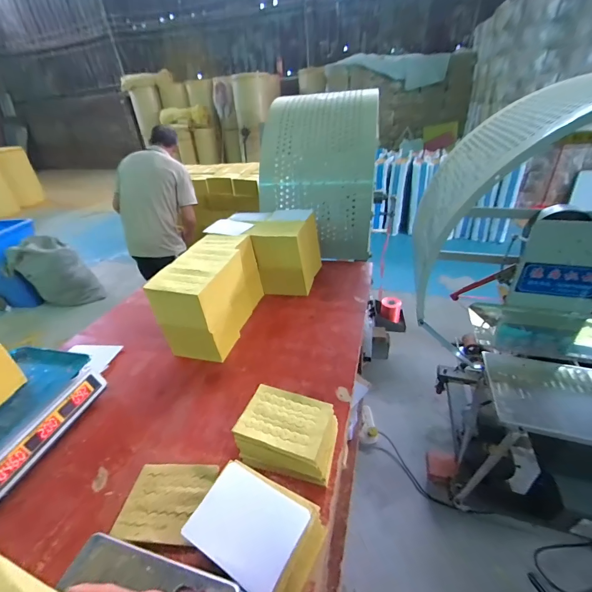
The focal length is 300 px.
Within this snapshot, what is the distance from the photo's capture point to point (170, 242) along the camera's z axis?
179.2cm

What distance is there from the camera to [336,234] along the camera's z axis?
4.103 ft

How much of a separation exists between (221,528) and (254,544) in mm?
52

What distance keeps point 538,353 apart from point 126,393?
1326 mm

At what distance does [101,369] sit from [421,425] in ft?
4.88

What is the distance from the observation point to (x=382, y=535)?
1.18 meters

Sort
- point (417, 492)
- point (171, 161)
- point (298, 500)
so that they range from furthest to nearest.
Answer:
point (171, 161) > point (417, 492) > point (298, 500)

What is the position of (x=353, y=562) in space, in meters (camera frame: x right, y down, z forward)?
(0.213, 0.982, 1.124)

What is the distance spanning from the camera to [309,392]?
0.72 metres

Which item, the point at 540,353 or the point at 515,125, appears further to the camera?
the point at 540,353

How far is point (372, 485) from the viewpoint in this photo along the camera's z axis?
1321 mm

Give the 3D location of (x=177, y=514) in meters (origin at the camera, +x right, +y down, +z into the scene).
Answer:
(-0.203, 0.374, 0.522)

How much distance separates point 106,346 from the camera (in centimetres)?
89.6

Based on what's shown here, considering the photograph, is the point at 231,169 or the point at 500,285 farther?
the point at 231,169

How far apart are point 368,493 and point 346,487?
1.189 feet

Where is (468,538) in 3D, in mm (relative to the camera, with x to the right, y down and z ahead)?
(679, 950, 1197)

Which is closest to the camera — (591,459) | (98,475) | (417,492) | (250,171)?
(98,475)

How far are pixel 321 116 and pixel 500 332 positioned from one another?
107.9 centimetres

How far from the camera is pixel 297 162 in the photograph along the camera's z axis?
117.1 centimetres

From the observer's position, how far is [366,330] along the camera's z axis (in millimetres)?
1828

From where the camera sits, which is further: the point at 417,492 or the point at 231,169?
the point at 231,169

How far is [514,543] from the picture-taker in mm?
1173

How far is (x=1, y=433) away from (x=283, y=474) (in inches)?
21.16
